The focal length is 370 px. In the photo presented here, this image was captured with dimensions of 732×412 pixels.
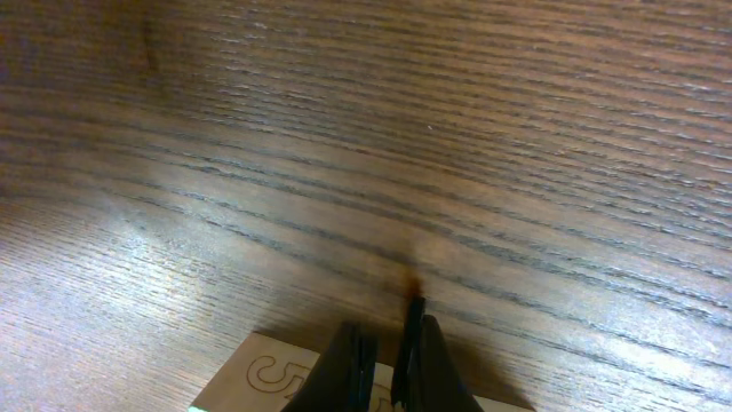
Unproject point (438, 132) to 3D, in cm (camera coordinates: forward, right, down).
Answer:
(8.7, 1.8, -1.7)

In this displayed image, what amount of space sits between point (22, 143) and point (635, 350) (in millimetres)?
191

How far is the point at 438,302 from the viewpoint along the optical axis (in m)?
0.101

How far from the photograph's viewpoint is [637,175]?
0.079 meters

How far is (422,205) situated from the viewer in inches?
3.67

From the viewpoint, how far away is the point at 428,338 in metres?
0.079

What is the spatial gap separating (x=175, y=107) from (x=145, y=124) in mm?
12

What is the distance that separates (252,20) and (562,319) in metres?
0.107

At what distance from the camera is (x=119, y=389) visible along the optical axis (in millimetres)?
153

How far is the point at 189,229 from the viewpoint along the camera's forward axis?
115 millimetres

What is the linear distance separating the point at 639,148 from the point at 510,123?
2.7cm

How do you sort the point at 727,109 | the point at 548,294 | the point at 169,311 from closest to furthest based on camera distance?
1. the point at 727,109
2. the point at 548,294
3. the point at 169,311

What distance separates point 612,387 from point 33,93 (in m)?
0.186

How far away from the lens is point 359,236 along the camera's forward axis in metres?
0.100

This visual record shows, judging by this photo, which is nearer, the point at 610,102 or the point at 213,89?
the point at 610,102

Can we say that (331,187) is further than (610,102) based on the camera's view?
Yes

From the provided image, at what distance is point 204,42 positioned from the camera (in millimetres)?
93

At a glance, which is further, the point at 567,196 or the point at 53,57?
the point at 53,57

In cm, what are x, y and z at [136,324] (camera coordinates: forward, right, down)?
(13.6, -8.4, 4.4)

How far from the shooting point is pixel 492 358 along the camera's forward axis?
0.103 m

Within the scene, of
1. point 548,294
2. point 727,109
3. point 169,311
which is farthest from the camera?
point 169,311

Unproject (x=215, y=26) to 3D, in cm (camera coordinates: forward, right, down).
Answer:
(9.1, -3.6, -4.4)

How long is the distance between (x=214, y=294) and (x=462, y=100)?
0.096 metres
